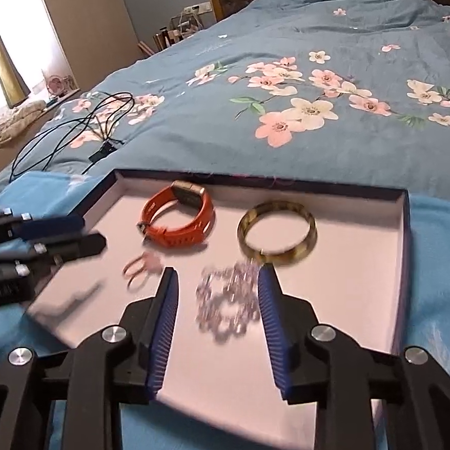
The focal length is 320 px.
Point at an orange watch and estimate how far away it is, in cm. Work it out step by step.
Pixel: (187, 193)
Endpoints: (164, 246), (191, 183)
Apparent span = √((191 − 164)² + (246 − 183)²) = 69 px
True span ≈ 6.3 cm
Depth = focal length × true span / apparent span = 320 × 6.3 / 69 = 29.2 cm
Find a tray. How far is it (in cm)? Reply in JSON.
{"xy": [352, 277], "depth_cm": 19.7}
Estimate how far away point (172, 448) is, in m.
0.14
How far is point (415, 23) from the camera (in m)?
1.07
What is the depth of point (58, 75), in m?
2.27
